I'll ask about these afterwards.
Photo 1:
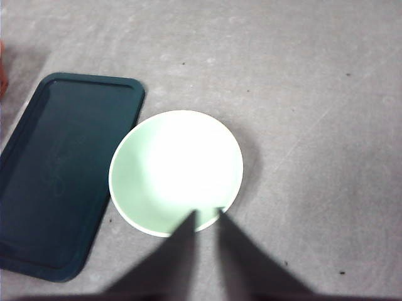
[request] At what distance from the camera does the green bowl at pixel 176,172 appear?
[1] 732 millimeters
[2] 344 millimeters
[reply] [2]
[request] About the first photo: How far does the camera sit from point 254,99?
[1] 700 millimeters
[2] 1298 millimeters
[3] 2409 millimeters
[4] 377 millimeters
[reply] [4]
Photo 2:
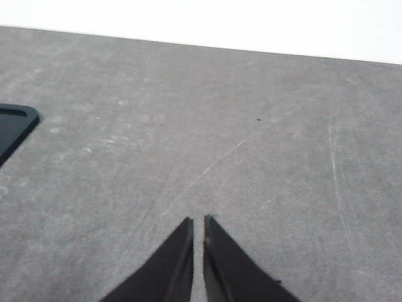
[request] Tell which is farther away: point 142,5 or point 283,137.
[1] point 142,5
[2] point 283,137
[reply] [1]
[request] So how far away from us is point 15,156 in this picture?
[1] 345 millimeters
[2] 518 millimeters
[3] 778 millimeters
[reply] [1]
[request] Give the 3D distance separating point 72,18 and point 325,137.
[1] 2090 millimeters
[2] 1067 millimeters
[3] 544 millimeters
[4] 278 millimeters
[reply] [3]
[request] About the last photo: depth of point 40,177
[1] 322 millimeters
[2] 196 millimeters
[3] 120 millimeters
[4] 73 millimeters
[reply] [1]
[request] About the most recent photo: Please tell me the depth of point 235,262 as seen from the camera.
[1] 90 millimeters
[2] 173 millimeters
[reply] [1]
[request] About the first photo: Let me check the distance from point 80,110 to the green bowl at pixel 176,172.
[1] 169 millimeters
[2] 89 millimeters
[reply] [1]
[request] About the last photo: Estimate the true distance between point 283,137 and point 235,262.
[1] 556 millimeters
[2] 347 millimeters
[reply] [2]
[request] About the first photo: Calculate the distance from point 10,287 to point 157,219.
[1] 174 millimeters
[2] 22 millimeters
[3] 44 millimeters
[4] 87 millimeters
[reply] [1]
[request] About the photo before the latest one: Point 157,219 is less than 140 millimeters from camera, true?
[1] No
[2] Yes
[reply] [1]
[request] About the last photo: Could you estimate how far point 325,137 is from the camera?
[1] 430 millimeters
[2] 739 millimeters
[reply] [1]
